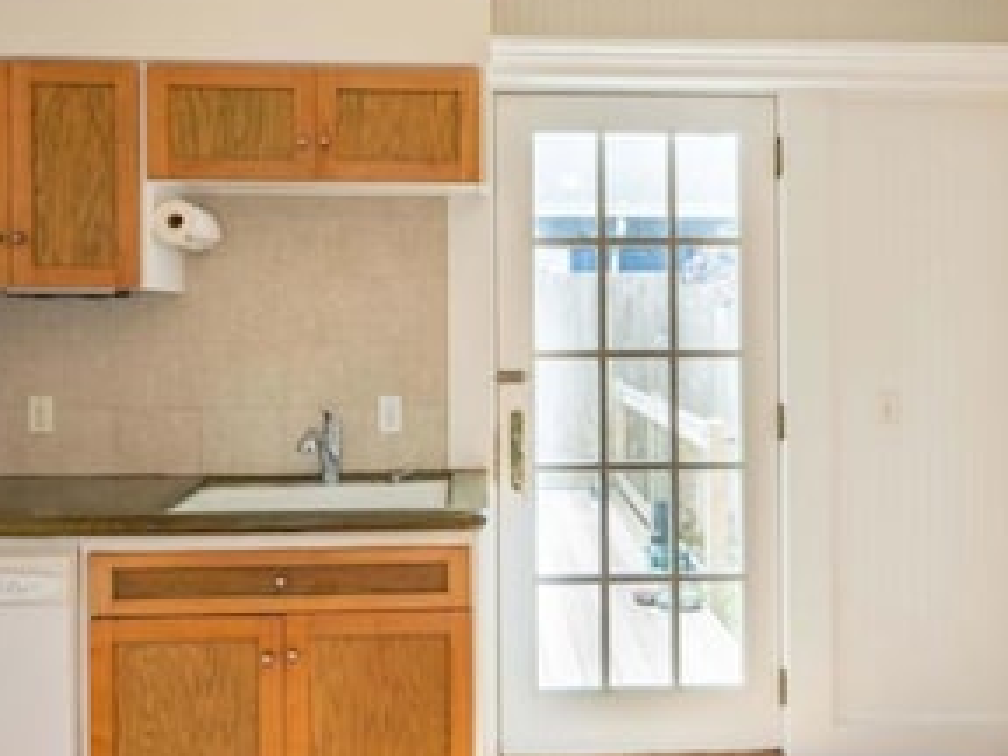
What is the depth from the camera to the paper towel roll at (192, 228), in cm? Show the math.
Edges: (152, 227), (222, 227)
Actual size across the line of sight ~ 17.7 cm
Size in the image = 222 - 152 = 70 px
Focal length ~ 1470 px
Distance = focal length * actual size / size in the image = 1470 * 17.7 / 70 = 371.7 cm
